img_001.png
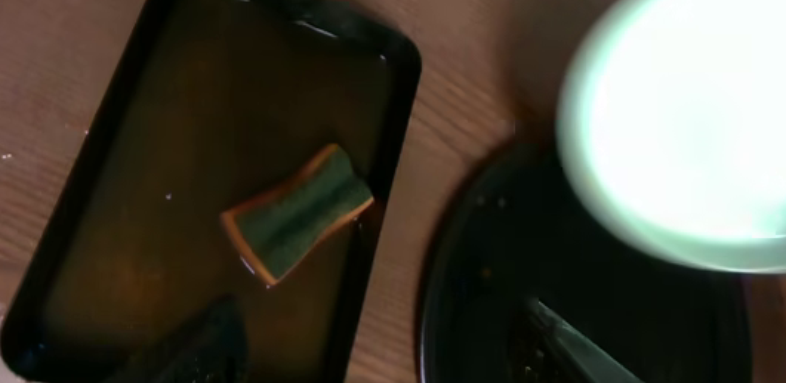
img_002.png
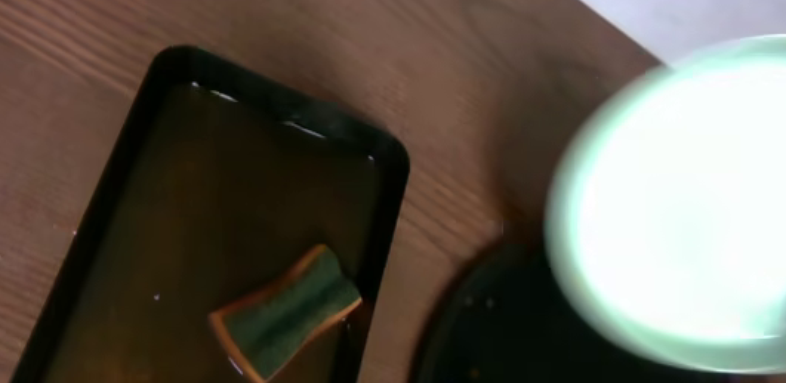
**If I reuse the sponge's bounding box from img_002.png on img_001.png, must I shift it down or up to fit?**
up

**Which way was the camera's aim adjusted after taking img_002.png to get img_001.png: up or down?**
down

